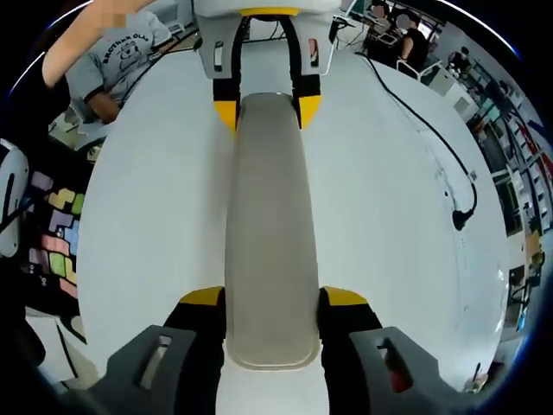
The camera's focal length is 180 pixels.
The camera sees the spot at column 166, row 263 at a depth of 14.9 cm.
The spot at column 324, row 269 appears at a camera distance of 16.2 cm.
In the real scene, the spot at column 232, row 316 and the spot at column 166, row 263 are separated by 10.6 cm, point to point.
